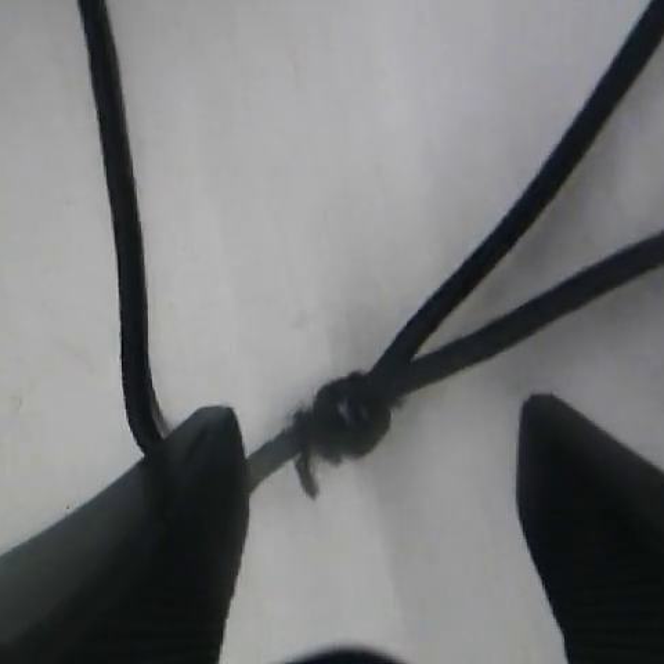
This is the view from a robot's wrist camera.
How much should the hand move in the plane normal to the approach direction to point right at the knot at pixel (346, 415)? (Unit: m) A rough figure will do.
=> 0.01 meters to the left and 0.03 meters down
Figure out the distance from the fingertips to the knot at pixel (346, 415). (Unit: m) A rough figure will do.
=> 0.07 meters
